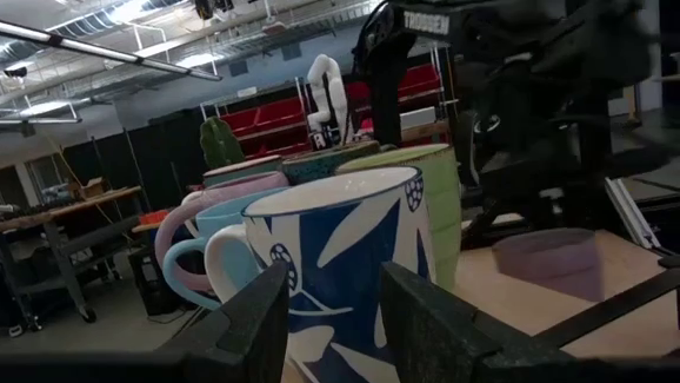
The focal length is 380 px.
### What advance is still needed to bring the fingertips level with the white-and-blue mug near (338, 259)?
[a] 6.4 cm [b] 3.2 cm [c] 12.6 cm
[b]

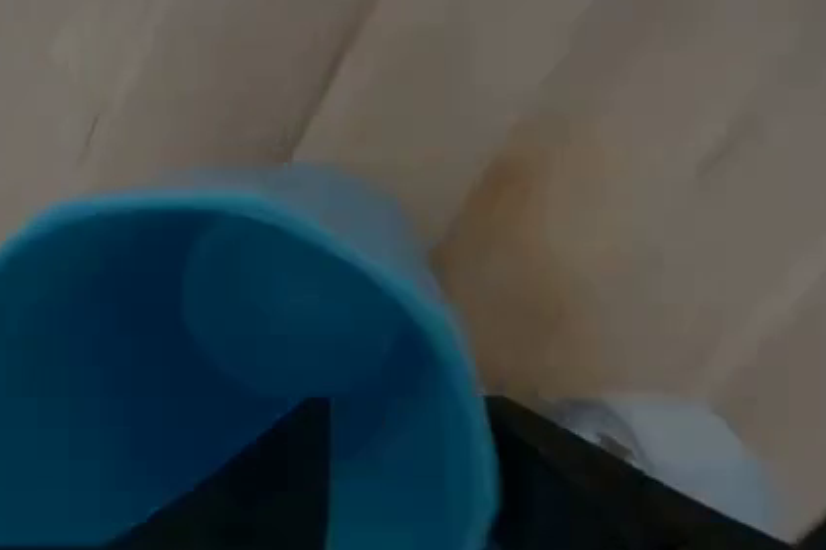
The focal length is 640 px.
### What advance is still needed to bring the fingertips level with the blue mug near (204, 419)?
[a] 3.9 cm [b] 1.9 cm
[a]

